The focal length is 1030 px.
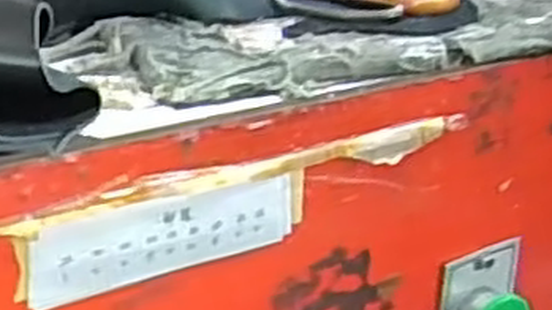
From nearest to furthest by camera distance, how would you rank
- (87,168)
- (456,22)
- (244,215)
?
(87,168), (244,215), (456,22)

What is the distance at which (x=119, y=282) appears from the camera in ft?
1.441

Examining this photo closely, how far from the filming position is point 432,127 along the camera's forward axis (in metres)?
0.507

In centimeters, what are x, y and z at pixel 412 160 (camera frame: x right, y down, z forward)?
(6.7, 0.3, 51.3)

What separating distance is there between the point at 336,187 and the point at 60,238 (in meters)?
0.141

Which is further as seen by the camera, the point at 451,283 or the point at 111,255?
the point at 451,283

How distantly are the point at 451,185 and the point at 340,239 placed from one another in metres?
0.064

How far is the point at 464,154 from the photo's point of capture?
0.522 metres

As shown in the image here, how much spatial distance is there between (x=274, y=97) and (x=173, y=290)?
0.100 m

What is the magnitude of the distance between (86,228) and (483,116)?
217 millimetres

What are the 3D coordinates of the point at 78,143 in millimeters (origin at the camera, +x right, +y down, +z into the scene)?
(-81, -5, 416)

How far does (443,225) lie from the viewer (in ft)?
1.757

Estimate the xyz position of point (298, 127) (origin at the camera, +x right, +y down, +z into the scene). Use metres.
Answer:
(0.010, -0.012, 0.464)

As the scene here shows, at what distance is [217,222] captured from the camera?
458mm

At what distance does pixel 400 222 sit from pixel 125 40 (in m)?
0.166

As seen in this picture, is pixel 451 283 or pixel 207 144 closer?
pixel 207 144

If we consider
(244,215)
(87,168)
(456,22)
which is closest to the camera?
(87,168)

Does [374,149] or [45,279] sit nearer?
[45,279]

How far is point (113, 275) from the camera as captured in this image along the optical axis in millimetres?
436

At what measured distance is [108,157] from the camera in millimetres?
416

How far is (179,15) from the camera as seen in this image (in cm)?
53.9

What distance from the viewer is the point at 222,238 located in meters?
0.463

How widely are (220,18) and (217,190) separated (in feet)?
0.374
